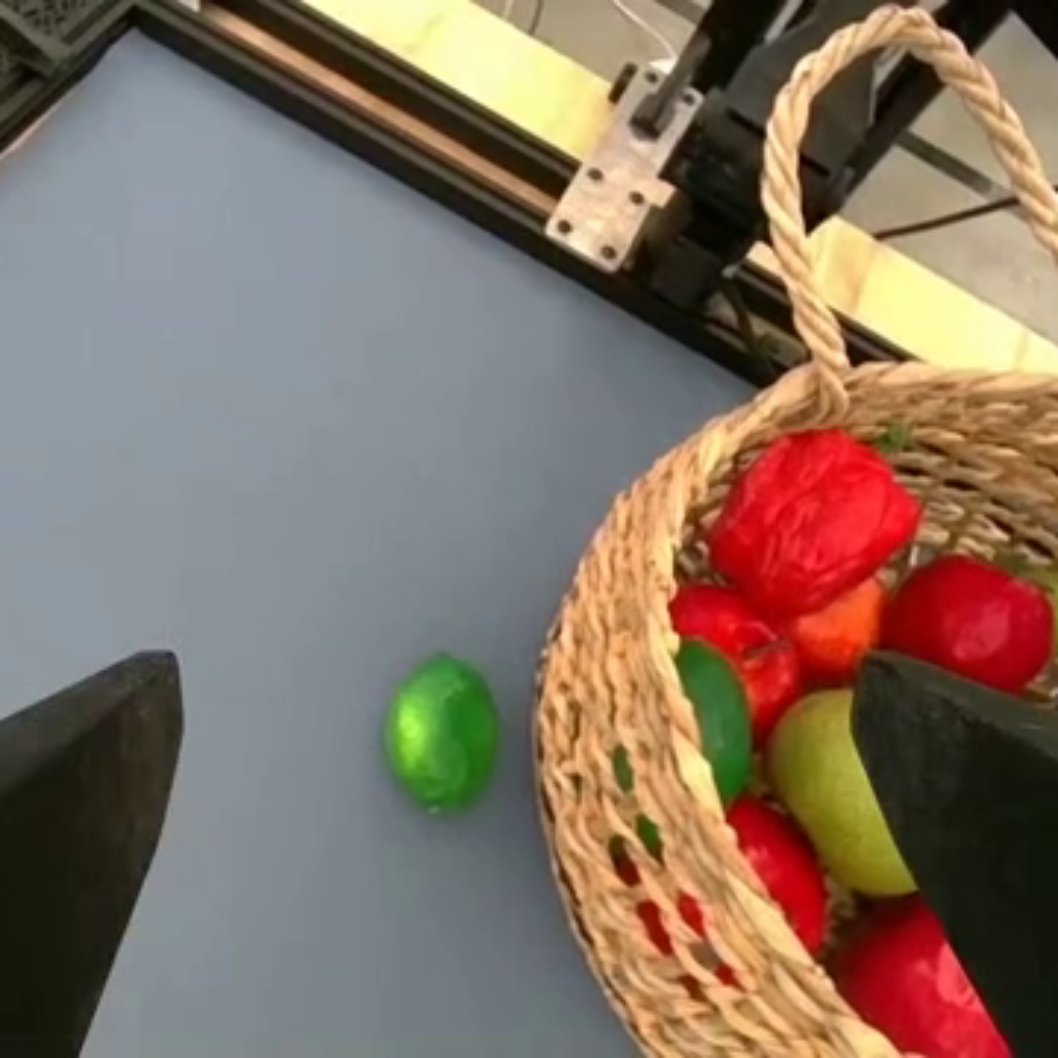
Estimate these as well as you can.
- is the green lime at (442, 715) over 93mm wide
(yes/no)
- no
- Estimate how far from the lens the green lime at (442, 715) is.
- Roughly 40.8cm from the viewpoint.
